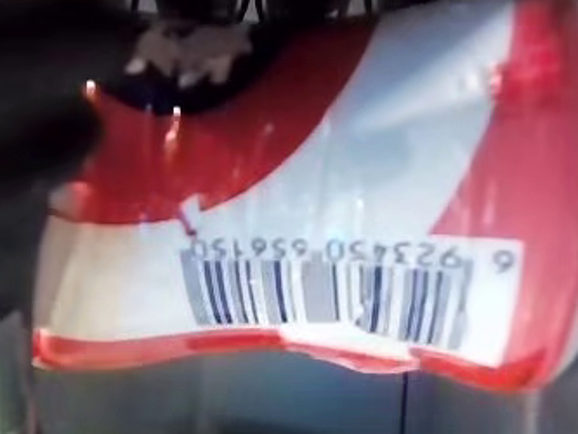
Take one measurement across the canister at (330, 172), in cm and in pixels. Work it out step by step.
Actual size: about 5.2 cm
Edge pixels: (322, 358), (337, 20)
Size in the image = sqrt((337 - 322)^2 + (358 - 20)^2) = 338 px
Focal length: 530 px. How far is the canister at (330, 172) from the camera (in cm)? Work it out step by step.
Depth = focal length * actual size / size in the image = 530 * 5.2 / 338 = 8.2 cm
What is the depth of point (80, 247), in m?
0.09
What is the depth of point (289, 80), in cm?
8.1
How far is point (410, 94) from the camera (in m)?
0.07
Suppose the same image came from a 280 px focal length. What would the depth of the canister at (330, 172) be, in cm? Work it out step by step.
Depth = focal length * actual size / size in the image = 280 * 5.2 / 338 = 4.3 cm
